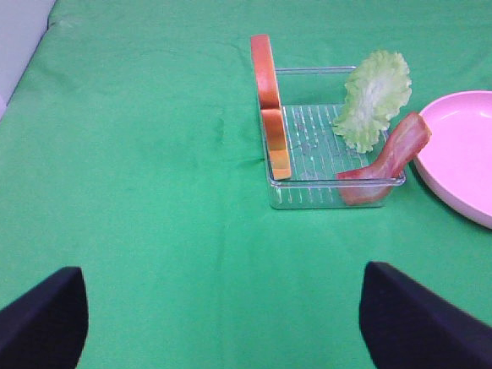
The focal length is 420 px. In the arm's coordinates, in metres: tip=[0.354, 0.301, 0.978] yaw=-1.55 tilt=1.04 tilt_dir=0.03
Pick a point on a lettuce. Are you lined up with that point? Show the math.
Lettuce: pixel (379, 89)
Going straight down, the gripper lands: below the image
Gap right in the image ≈ 0.179 m
Gap up in the image ≈ 0.326 m
Image right, in the arm's axes = (cos(yaw), sin(yaw)) = (cos(-1.55), sin(-1.55)) = (0.021, -1.000)
Image up, in the arm's axes = (-sin(yaw), cos(yaw)) = (1.000, 0.021)
Move = gap right × image right + gap up × image up = 0.179 × (0.021, -1.000) + 0.326 × (1.000, 0.021) = (0.330, -0.172) m
New position = tip + move = (0.354, 0.301) + (0.330, -0.172) = (0.684, 0.129) m
Length of the move = √(0.330² + (-0.172)²) = 0.372 m
Lined up (within 0.02 m)? 0.372 ≥ 0.02, so no
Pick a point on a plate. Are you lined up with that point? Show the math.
Plate: pixel (456, 162)
Going straight down, the gripper lands: below the image
Gap right in the image ≈ 0.262 m
Gap up in the image ≈ 0.260 m
Image right, in the arm's axes = (cos(yaw), sin(yaw)) = (cos(-1.55), sin(-1.55)) = (0.021, -1.000)
Image up, in the arm's axes = (-sin(yaw), cos(yaw)) = (1.000, 0.021)
Move = gap right × image right + gap up × image up = 0.262 × (0.021, -1.000) + 0.260 × (1.000, 0.021) = (0.266, -0.257) m
New position = tip + move = (0.354, 0.301) + (0.266, -0.257) = (0.620, 0.044) m
Length of the move = √(0.266² + (-0.257)²) = 0.370 m
Lined up (within 0.02 m)? 0.370 ≥ 0.02, so no
